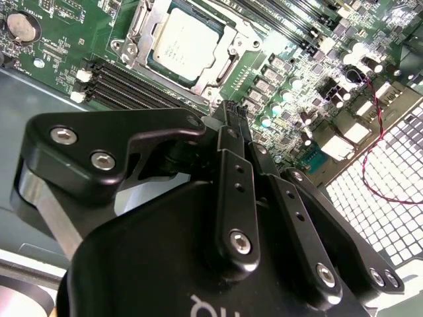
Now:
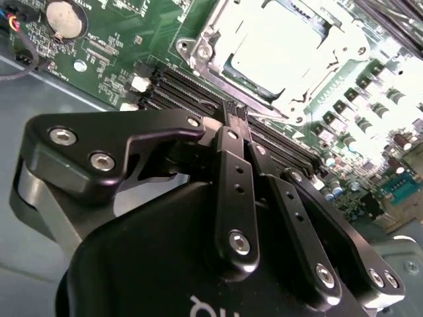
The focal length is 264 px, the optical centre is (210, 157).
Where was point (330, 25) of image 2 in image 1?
[224, 25]
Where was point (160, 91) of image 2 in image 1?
[103, 82]
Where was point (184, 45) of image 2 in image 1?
[117, 44]
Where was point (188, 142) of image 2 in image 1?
on the gripper
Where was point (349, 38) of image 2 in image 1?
[243, 34]
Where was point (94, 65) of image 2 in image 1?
[50, 62]
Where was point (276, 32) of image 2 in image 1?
[183, 32]
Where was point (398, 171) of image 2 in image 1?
[306, 143]
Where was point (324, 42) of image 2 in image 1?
[222, 38]
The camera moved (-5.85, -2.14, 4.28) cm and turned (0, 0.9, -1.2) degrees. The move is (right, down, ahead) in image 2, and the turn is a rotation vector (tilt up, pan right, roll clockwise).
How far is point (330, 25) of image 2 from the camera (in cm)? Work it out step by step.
Match in image 1: (224, 25)
Lens distortion: small
Corrected for the turn = (224, 25) rotated by (0, -0.9, 1.2) degrees = (223, 25)
Parallax in x = 223 - 330 = -107 px
Pixels from centre = 223 - 210 = 13 px
Depth = (focal length * move right - pixels from centre * move ahead) / parallax = (264 * (-5.85) - 13 * 4.28) / (-107) = (-1544.4 - 55.64) / (-107) = -1600.04 / (-107) = 15.0 cm
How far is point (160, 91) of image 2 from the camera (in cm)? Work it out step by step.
Match in image 1: (103, 82)
Lens distortion: small
Corrected for the turn = (103, 82) rotated by (0, -0.9, 1.2) degrees = (100, 79)
Parallax in x = 100 - 160 = -60 px
Pixels from centre = 100 - 210 = -110 px
Depth = (focal length * move right - pixels from centre * move ahead) / parallax = (264 * (-5.85) - (-110) * 4.28) / (-60) = (-1544.4 - (-470.8)) / (-60) = -1073.6 / (-60) = 17.9 cm
